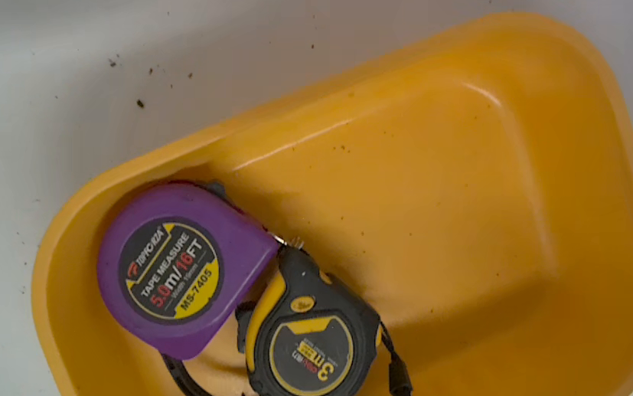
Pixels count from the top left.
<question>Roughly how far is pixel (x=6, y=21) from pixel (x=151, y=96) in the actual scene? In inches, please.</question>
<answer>Around 2.9 inches.</answer>
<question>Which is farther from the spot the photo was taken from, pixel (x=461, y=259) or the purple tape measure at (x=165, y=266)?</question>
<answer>Pixel (x=461, y=259) is the farther one.</answer>
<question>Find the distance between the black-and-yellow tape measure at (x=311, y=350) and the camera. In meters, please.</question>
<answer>The depth is 0.231 meters.</answer>
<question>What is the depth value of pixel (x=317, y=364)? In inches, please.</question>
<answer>About 9.1 inches.</answer>
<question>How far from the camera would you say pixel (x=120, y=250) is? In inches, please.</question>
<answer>I'd estimate 8.5 inches.</answer>
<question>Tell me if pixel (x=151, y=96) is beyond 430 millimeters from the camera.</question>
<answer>no</answer>
